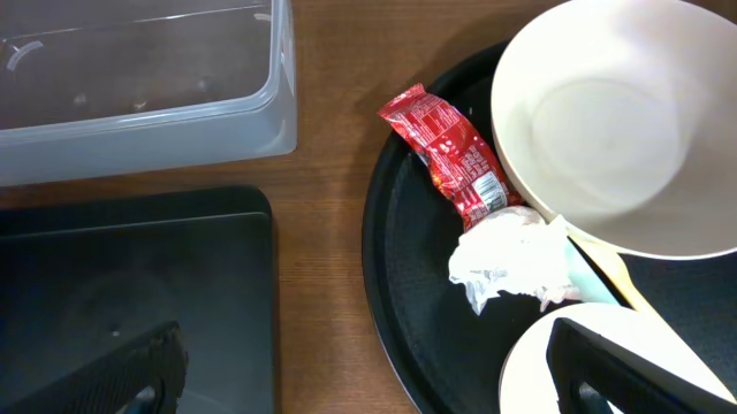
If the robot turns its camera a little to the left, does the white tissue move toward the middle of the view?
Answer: no
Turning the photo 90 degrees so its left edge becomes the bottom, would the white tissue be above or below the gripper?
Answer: above
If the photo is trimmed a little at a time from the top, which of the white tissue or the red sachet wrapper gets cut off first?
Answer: the red sachet wrapper
